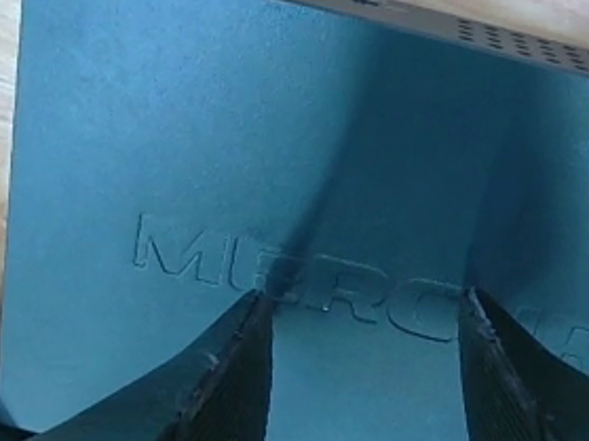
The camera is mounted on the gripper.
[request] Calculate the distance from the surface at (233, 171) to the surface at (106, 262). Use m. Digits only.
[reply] 0.032
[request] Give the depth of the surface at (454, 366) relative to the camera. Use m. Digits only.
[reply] 0.151
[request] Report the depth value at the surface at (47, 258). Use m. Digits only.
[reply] 0.157
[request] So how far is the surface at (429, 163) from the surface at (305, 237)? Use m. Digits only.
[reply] 0.026
